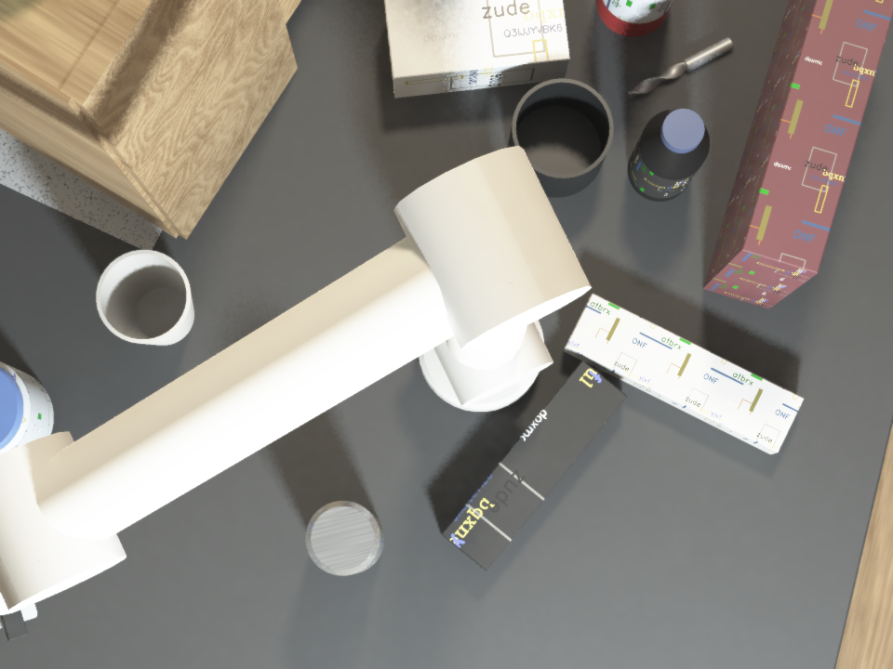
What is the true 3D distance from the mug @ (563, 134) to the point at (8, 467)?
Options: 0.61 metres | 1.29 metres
0.61 metres

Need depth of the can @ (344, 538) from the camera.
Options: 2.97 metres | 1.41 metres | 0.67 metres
1.41 metres

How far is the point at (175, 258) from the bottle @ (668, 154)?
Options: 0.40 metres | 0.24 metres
0.40 metres

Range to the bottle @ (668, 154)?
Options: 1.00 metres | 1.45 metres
1.45 metres

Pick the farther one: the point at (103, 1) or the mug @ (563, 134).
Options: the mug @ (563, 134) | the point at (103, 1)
the mug @ (563, 134)

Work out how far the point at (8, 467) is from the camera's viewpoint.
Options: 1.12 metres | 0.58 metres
1.12 metres

